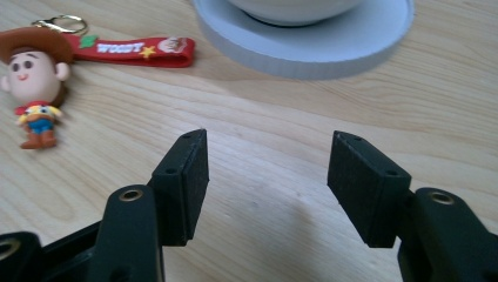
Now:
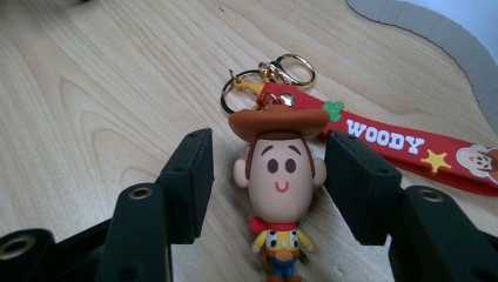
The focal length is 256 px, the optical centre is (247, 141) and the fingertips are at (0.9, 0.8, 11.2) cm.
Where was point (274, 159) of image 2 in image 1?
[17, 63]
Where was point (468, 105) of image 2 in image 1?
[190, 23]
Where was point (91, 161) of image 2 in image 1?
out of view
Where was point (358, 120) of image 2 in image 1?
[106, 43]
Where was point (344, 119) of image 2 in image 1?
[96, 44]
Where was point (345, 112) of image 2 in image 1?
[99, 40]
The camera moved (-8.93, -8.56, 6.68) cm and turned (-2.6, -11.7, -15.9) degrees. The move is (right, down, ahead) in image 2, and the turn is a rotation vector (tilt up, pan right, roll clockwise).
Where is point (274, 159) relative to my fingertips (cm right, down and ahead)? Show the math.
In image 1: (17, 63)
Lens distortion: small
With the camera's turn undone = (17, 63) rotated by (2.6, 11.7, 15.9) degrees = (121, 15)
Shift in x = 121 - 274 = -153 px
Pixels from centre = 121 - 247 = -126 px
Depth = (focal length * move right - pixels from centre * move ahead) / shift = (256 * (-8.93) - (-126) * 6.68) / (-153) = (-2286.08 - (-841.68)) / (-153) = -1444.4 / (-153) = 9.4 cm
Right of the camera = (x - centre x) * depth / focal length = (274 - 247) * 9.4 / 256 = 1.0 cm
Down from the camera = (y - centre y) * depth / focal length = (159 - 141) * 9.4 / 256 = 0.7 cm
From the fingertips = (right, down, depth) - fingertips = (1.0, 0.7, 9.4) - (0.9, 0.8, 11.2) = (0.1, -0.1, -1.8) cm
If I closed now, would that point be between the fingertips? yes
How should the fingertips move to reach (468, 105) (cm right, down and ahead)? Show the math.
In image 1: (190, 23)
Lens distortion: small
With the camera's turn undone = (190, 23) rotated by (2.6, 11.7, 15.9) degrees = (278, 6)
Shift in x = 278 - 468 = -190 px
Pixels from centre = 278 - 247 = 31 px
Depth = (focal length * move right - pixels from centre * move ahead) / shift = (256 * (-8.93) - 31 * 6.68) / (-190) = (-2286.08 - 207.08) / (-190) = -2493.16 / (-190) = 13.1 cm
Right of the camera = (x - centre x) * depth / focal length = (468 - 247) * 13.1 / 256 = 11.3 cm
Down from the camera = (y - centre y) * depth / focal length = (105 - 141) * 13.1 / 256 = -1.8 cm
From the fingertips = (right, down, depth) - fingertips = (11.3, -1.8, 13.1) - (0.9, 0.8, 11.2) = (10.4, -2.6, 1.9) cm
If I closed now, would that point be between the fingertips? no
